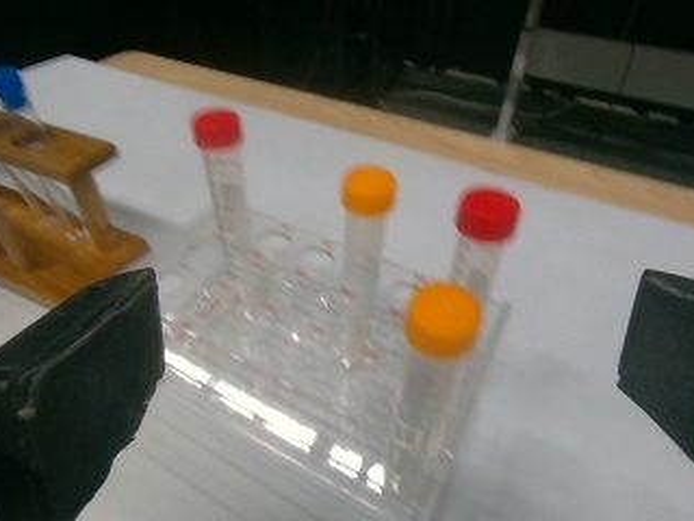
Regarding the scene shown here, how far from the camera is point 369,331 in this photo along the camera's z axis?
19.1 cm

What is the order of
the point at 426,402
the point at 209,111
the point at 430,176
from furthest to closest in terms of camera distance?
the point at 430,176, the point at 209,111, the point at 426,402

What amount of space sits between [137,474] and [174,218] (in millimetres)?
196

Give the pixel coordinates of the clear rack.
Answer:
(317, 367)

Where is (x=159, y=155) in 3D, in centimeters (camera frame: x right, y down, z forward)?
(-17.0, -9.5, 42.3)

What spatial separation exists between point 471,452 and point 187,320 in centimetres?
14.5

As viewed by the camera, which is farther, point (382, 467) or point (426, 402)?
point (382, 467)

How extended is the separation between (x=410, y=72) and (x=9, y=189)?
208.0cm

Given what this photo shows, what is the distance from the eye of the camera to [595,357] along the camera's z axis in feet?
0.88

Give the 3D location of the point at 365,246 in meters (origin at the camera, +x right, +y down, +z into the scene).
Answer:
(0.007, -0.006, 0.192)

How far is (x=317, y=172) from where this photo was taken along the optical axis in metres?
0.41

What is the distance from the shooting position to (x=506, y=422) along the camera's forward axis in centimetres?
23.7

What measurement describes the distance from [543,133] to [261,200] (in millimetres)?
1684

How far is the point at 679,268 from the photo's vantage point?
325 mm

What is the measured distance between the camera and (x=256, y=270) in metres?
0.22

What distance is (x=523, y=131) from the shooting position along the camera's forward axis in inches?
70.58

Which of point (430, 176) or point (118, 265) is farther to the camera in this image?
point (430, 176)

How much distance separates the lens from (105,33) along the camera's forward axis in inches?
50.89
